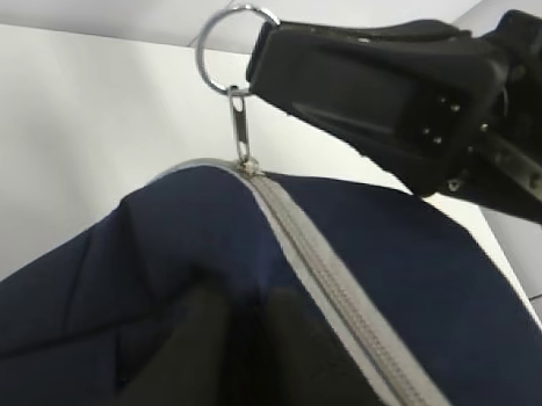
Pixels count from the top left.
1. From where this photo was taken, how far away is the point at x=96, y=49?
42.8 cm.
2. Depth reading at the point at x=326, y=365?
8.7 cm.
3. please estimate depth for the point at x=327, y=382
8.2 cm.
4. What is the Euclidean distance between the point at x=4, y=42 and the point at x=326, y=365?
36.4 cm.
